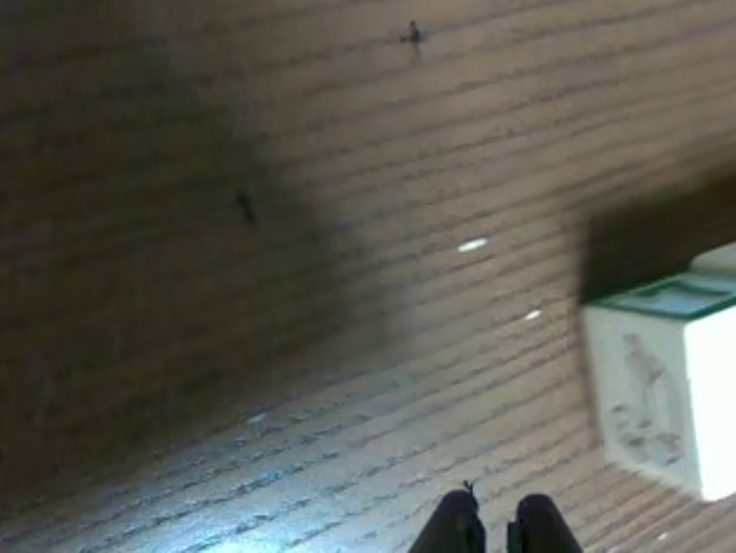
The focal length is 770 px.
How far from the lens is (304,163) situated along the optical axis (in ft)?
0.39

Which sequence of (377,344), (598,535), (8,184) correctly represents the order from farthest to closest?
(598,535) → (377,344) → (8,184)

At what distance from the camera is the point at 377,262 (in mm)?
126

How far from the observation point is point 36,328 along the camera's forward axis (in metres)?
0.11

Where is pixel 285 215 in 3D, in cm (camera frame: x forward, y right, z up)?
(12.0, -1.2, 0.9)

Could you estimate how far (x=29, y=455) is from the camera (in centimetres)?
11.0

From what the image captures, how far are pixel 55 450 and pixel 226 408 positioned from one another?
0.074 feet

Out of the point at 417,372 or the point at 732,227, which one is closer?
the point at 417,372

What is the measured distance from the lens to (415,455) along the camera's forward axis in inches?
5.15

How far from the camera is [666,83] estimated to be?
5.73 inches

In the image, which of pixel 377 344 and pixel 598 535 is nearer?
pixel 377 344

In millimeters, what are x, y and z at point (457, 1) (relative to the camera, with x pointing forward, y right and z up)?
(128, 15, 47)

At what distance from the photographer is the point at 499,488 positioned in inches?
5.41

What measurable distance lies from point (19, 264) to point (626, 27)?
4.34 inches

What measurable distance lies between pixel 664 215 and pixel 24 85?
0.11 metres

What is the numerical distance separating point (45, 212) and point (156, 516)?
45 millimetres

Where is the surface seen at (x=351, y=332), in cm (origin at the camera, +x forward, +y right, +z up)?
(12.5, -0.2, -0.9)

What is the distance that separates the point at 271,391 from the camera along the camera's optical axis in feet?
0.40

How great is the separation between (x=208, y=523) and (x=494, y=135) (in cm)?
7.7

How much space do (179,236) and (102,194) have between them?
0.038ft

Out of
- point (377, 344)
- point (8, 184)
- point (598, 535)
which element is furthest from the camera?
point (598, 535)

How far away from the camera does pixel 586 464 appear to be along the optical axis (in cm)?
14.5

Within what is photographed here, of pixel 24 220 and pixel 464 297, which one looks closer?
pixel 24 220
